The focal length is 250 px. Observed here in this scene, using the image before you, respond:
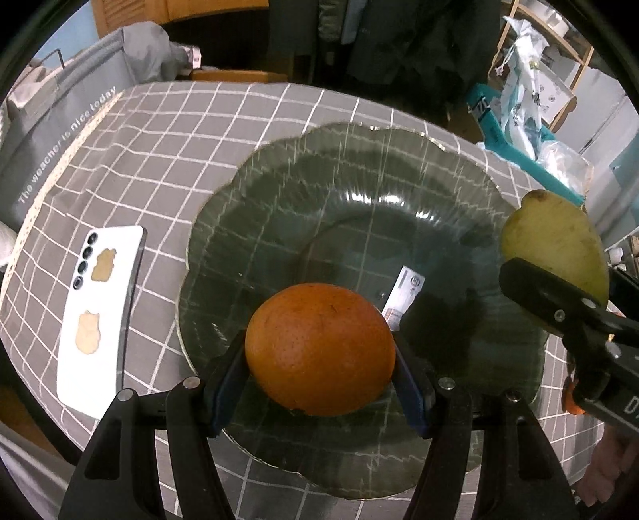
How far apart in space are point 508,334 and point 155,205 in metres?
0.317

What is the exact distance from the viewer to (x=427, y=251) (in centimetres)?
18.2

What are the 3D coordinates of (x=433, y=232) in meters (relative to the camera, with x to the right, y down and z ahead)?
(0.095, -0.031, 0.185)

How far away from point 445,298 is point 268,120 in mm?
232

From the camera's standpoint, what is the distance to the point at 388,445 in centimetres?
12.8

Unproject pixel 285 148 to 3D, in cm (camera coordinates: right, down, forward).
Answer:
(-2.4, -8.9, 16.4)

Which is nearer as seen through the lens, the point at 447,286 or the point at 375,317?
the point at 375,317

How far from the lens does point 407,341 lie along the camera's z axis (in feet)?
0.516

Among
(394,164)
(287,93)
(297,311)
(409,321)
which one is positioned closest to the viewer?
(297,311)

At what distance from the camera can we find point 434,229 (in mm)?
185

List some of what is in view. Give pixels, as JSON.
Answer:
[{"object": "dark green scalloped glass plate", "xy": [360, 181]}, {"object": "white phone", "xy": [99, 308]}]

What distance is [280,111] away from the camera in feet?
0.702

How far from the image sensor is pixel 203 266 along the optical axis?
0.133 metres

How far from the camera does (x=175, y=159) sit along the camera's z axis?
19.8 cm

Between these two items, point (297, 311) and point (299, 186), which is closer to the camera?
point (297, 311)

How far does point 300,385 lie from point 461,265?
0.161 m

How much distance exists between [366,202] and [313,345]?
0.142 meters

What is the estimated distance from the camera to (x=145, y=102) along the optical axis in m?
0.206
